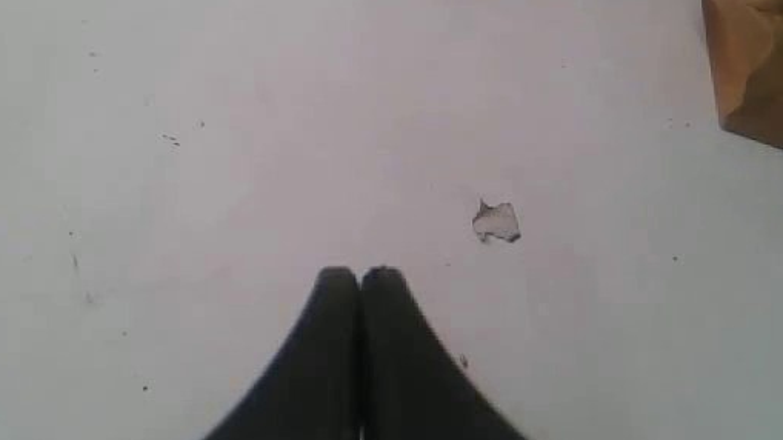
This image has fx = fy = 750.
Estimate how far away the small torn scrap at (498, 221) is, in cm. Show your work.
Physical span ≈ 1.9 cm
Edges: (473, 221), (516, 221)
Apparent span = 516 - 473 = 43 px
Distance = focal length * physical span / apparent span = 750 * 1.9 / 43 = 33.1 cm
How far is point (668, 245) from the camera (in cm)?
32.8
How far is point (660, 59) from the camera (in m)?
0.432
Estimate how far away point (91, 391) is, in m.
0.239
